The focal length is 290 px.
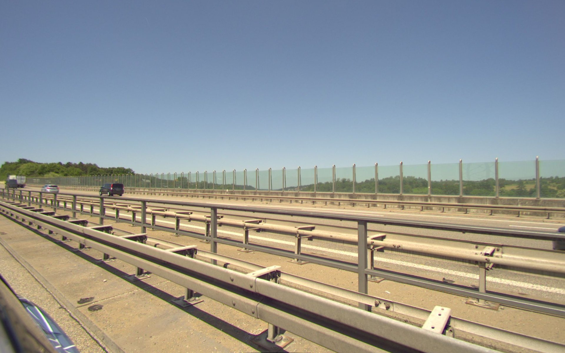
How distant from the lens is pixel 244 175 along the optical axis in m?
34.4

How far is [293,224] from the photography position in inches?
478

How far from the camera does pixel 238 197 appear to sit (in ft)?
109

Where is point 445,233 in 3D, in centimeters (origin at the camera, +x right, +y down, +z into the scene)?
(583, 196, 1020)

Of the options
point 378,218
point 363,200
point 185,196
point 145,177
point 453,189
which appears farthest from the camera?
point 145,177

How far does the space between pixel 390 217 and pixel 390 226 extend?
5.08 m

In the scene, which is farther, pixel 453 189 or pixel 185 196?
pixel 185 196

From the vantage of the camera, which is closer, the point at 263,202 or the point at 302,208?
the point at 302,208

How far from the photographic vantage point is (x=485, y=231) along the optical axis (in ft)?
36.2

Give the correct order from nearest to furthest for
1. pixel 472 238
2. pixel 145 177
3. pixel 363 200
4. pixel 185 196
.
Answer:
pixel 472 238
pixel 363 200
pixel 185 196
pixel 145 177

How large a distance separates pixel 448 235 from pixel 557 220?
36.5ft

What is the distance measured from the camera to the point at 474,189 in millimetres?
19529

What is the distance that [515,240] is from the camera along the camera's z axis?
8841 mm

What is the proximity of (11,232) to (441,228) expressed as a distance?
14470 mm

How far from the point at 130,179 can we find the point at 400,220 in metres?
52.8

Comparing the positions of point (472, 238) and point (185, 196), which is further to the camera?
point (185, 196)

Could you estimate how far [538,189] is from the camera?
17525mm

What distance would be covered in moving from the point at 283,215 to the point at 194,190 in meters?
27.2

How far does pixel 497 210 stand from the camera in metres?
17.7

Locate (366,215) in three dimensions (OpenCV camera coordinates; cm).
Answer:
(545, 239, 1811)

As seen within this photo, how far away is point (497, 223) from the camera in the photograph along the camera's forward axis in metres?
14.8

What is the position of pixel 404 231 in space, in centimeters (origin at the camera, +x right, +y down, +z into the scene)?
(451, 195, 1047)

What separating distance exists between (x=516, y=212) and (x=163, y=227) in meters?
20.2
